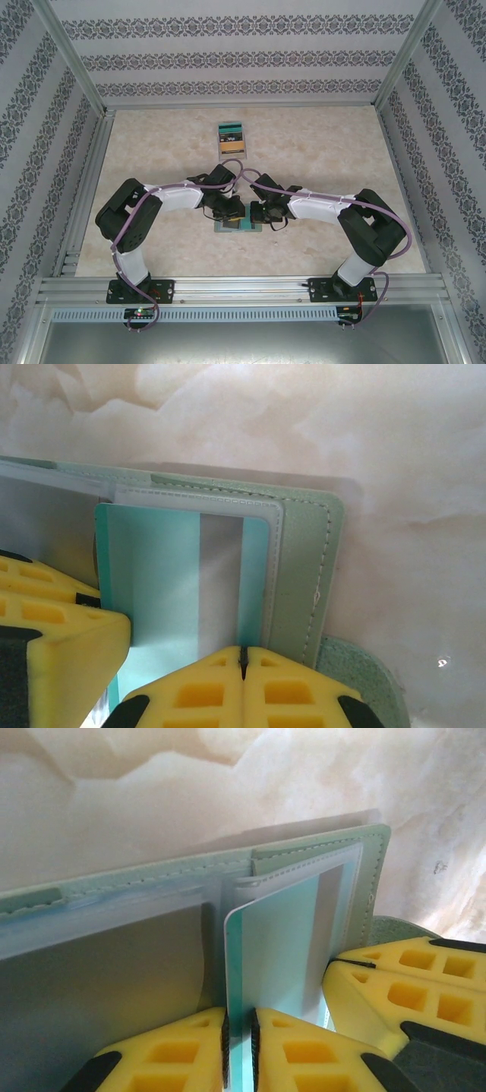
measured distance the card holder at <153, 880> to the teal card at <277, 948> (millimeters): 43
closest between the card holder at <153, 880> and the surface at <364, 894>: card holder at <153, 880>
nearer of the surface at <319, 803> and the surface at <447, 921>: surface at <319, 803>
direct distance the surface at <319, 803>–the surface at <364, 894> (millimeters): 43
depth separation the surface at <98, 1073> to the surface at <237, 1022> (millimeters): 32
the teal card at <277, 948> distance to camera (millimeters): 91
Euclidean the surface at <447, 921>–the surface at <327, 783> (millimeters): 160
